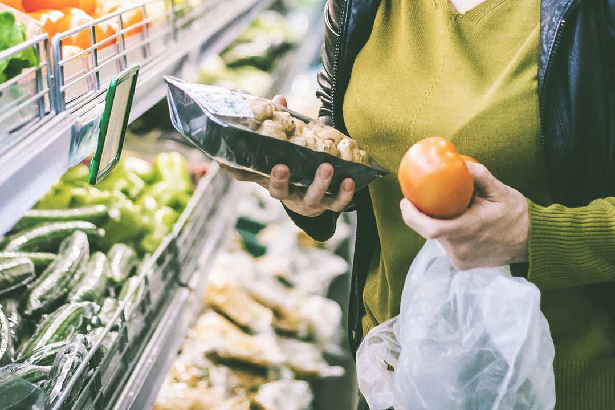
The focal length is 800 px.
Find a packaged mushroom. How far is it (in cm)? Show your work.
Pixel: (265, 135)
Edge pixels: (168, 102), (383, 175)
Span in pixels = √((383 − 168)² + (175 − 102)²) = 227 px
Actual span ≈ 21.7 cm
Distance = focal length × actual span ÷ span in pixels = 800 × 21.7 ÷ 227 = 76.5 cm
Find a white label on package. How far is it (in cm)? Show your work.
Pixel: (223, 103)
Edge pixels: (187, 90), (252, 112)
Span in pixels = √((252 − 187)² + (112 − 90)²) = 69 px
Actual span ≈ 6.4 cm
Distance = focal length × actual span ÷ span in pixels = 800 × 6.4 ÷ 69 = 74.2 cm
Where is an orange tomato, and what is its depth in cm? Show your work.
Pixel: (435, 178)
Edge pixels: (415, 143), (457, 214)
Span in pixels = √((457 − 415)² + (214 − 143)²) = 82 px
Actual span ≈ 6.9 cm
Distance = focal length × actual span ÷ span in pixels = 800 × 6.9 ÷ 82 = 67.3 cm
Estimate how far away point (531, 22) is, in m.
0.777
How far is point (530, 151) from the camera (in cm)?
75.8
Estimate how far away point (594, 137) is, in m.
0.732
